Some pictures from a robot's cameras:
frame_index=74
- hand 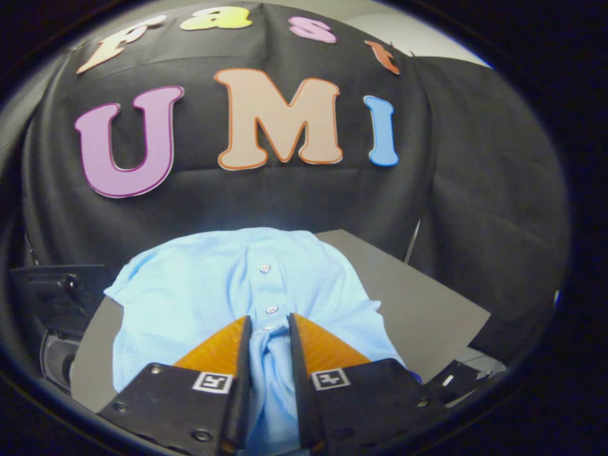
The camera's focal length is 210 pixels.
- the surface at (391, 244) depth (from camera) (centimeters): 76.8
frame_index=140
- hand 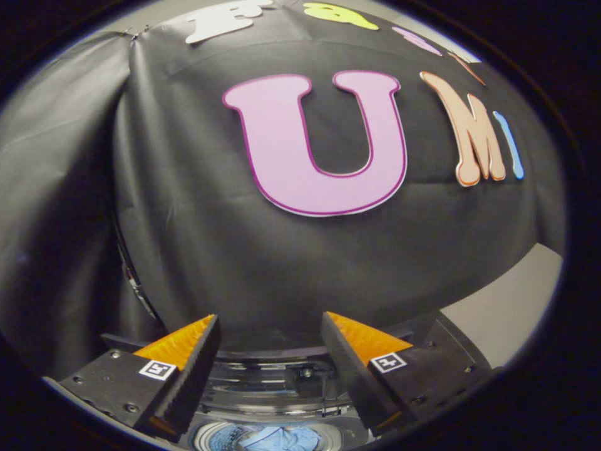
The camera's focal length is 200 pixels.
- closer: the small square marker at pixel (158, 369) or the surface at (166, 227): small square marker at pixel (158, 369)
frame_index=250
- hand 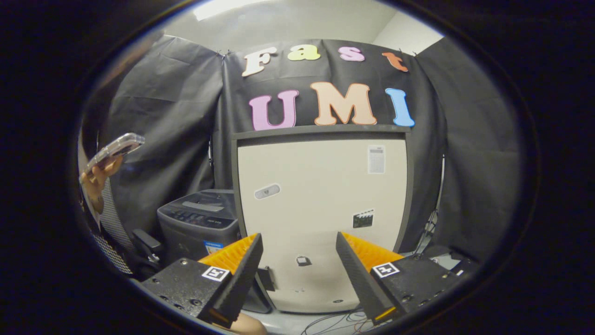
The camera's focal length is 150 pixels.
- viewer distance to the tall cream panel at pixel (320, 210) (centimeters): 25.6
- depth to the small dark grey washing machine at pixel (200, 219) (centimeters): 37.0
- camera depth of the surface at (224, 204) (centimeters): 49.4
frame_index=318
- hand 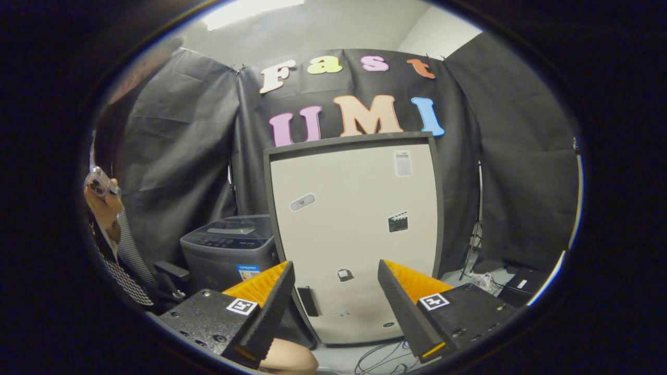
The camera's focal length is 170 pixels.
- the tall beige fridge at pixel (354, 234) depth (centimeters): 31.3
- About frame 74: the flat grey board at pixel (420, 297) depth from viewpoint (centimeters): 18.9
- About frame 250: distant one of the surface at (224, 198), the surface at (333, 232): surface at (224, 198)
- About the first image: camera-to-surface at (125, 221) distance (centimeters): 37.1
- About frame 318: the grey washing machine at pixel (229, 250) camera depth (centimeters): 35.9
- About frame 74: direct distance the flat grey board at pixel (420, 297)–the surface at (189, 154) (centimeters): 50.4
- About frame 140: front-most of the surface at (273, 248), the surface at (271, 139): surface at (271, 139)
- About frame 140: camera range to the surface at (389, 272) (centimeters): 36.7
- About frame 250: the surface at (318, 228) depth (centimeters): 26.0
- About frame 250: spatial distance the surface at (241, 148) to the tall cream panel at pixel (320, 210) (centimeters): 18.4
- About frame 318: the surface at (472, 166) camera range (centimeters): 76.8
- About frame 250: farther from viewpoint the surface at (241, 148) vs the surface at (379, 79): surface at (379, 79)
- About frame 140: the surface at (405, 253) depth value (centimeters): 35.8
